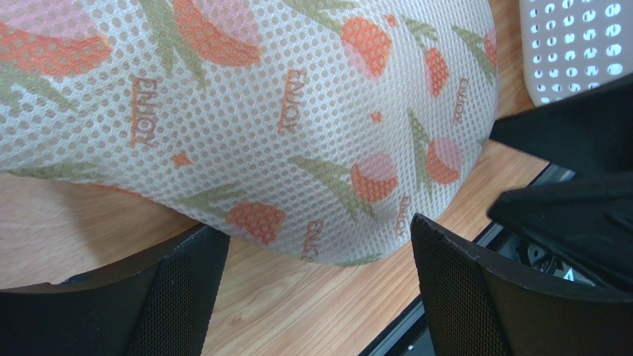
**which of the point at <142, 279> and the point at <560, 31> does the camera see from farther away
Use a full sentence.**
Looking at the point at <142, 279> and the point at <560, 31>, the one further back is the point at <560, 31>.

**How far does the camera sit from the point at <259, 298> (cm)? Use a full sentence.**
Seen from the camera, the point at <259, 298> lies at a depth of 16.5 cm.

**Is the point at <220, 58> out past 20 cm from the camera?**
no

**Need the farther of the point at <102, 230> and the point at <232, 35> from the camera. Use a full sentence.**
Of the point at <102, 230> and the point at <232, 35>, the more distant from the viewpoint is the point at <102, 230>.

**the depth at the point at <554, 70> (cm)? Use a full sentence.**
Looking through the camera, the point at <554, 70> is about 23.6 cm away.

